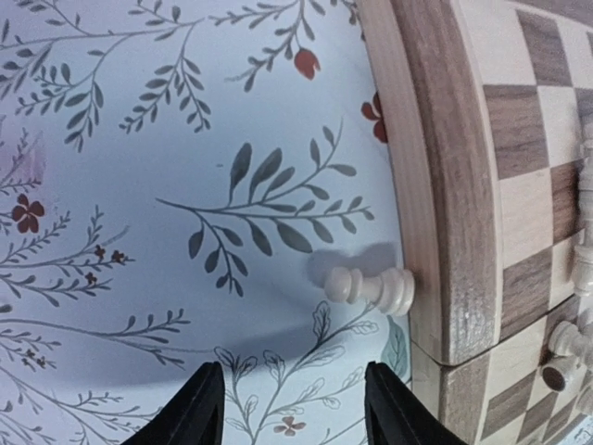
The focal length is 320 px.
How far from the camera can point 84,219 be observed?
0.086 m

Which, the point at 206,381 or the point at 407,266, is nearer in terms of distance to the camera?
the point at 206,381

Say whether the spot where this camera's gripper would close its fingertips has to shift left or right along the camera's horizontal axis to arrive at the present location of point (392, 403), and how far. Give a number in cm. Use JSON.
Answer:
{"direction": "right", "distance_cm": 2.5}

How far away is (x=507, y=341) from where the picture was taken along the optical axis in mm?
93

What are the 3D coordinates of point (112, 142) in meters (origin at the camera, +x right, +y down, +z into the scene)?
(-0.056, -0.024, 0.085)

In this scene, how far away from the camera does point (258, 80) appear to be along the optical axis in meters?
0.091

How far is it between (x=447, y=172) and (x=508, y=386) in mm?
98

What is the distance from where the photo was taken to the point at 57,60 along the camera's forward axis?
0.252ft

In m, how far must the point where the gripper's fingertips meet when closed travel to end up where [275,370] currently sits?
0.014

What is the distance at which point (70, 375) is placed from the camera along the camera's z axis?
0.299 ft

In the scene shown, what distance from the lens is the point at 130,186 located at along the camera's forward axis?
0.088 meters

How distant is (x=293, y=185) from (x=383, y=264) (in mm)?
42

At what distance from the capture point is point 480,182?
0.081 m

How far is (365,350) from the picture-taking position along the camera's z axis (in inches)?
4.37

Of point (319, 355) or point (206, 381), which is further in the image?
point (319, 355)

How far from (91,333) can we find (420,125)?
12.6cm

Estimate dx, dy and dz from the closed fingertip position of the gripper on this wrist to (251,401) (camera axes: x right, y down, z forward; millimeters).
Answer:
(-17, 18, 12)

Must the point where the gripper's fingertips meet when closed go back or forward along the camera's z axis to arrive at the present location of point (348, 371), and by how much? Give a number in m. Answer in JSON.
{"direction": "forward", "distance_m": 0.017}

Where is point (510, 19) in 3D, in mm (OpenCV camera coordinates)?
(76, -69, 78)

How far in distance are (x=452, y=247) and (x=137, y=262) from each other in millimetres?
96

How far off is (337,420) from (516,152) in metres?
0.123

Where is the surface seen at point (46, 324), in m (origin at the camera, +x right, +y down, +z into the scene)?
(-0.091, 0.039, 0.087)

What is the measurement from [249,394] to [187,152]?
88 millimetres

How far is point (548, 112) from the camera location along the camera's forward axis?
8.5cm
